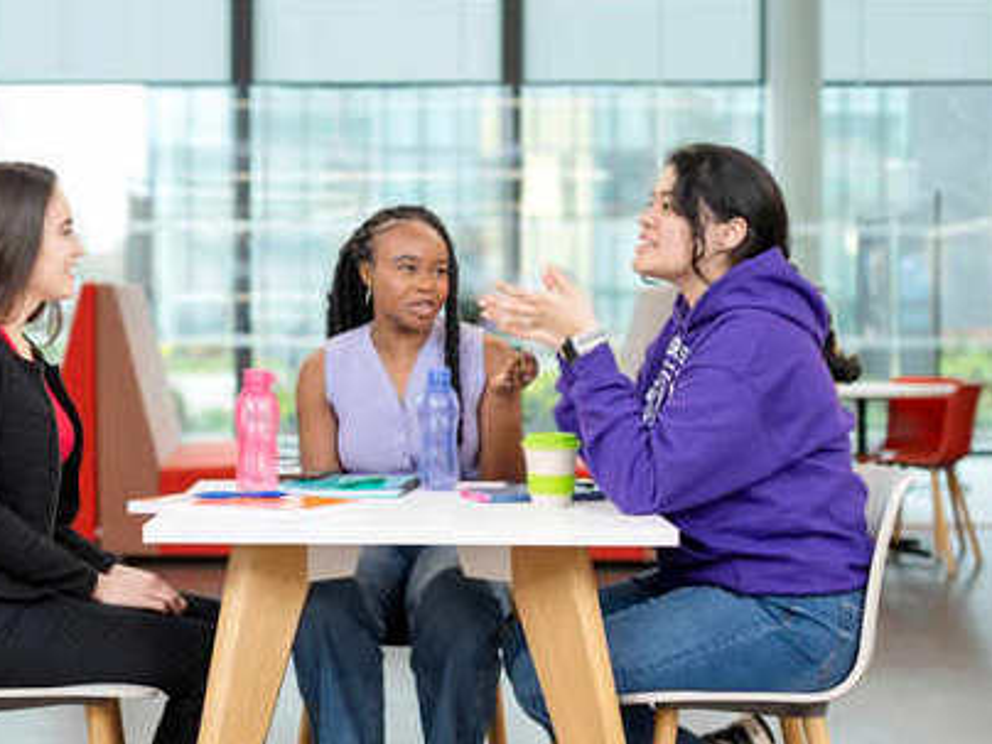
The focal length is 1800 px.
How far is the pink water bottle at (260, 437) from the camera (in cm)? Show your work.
Endpoints: (257, 367), (257, 492)
Real size ≈ 19.5 cm
Size in the image = 492 - 367 = 125 px
Distance from the camera = focal length · real size / size in the image = 1800 · 19.5 / 125 = 280.8 cm
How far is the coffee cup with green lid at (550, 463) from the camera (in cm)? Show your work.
Endpoints: (550, 432), (550, 502)
Real size ≈ 10.3 cm
Size in the image = 502 - 432 = 70 px
Distance from the camera = focal length · real size / size in the image = 1800 · 10.3 / 70 = 264.9 cm
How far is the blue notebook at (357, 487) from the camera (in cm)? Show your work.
Endpoints: (279, 485), (418, 485)
Real size ≈ 22.2 cm
Size in the image = 418 - 279 = 139 px
Distance from the camera = focal length · real size / size in the image = 1800 · 22.2 / 139 = 287.5 cm
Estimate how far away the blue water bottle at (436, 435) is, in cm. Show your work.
Endpoints: (438, 365), (438, 490)
Real size ≈ 20.6 cm
Size in the image = 490 - 365 = 125 px
Distance from the camera = focal length · real size / size in the image = 1800 · 20.6 / 125 = 296.6 cm
